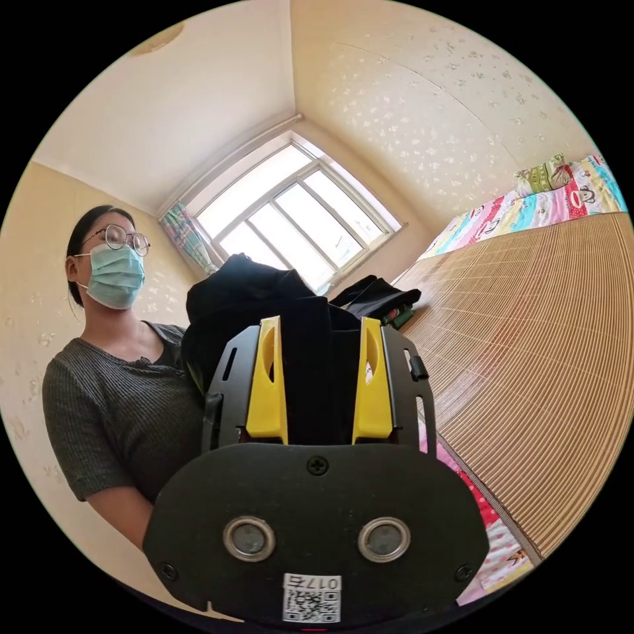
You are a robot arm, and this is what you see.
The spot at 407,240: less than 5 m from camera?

Yes

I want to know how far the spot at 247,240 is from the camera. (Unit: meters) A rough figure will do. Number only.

2.26

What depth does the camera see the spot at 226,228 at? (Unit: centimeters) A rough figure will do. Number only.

223

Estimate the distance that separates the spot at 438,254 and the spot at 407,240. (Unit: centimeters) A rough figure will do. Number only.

101

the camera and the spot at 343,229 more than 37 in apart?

Yes

